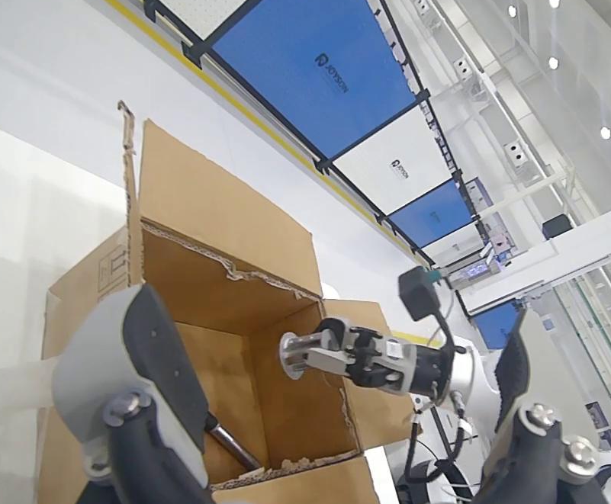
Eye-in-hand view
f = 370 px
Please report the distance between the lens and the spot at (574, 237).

Looking through the camera, the spot at (574, 237) is about 4.90 metres away.

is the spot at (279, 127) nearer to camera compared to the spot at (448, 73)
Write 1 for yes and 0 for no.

1

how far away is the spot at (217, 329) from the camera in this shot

The spot at (217, 329) is at a depth of 0.57 metres.

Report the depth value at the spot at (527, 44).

Seen from the camera, the spot at (527, 44) lies at a depth of 6.31 metres.

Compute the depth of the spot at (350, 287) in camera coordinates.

The distance from the camera to the spot at (350, 287) is 2.78 metres.

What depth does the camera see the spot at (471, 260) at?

The scene depth at the spot at (471, 260) is 5.56 metres.

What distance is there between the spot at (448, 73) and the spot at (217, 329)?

Straight-line distance, the spot at (448, 73) to the spot at (217, 329): 6.89 metres.

